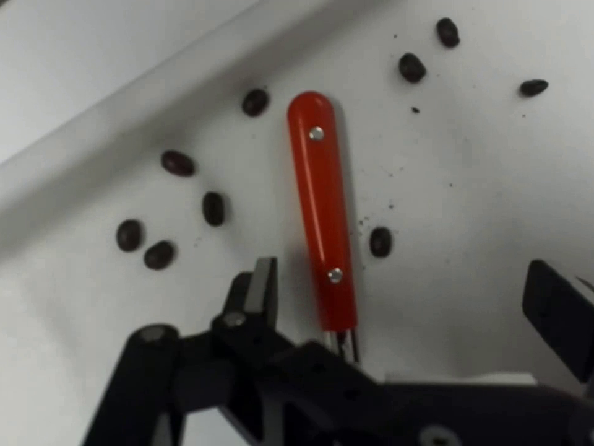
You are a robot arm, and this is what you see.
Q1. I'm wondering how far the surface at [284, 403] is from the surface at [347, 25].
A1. 13.4 cm

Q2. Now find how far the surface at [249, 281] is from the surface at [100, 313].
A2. 6.1 cm

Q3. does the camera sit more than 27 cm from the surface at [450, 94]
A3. no

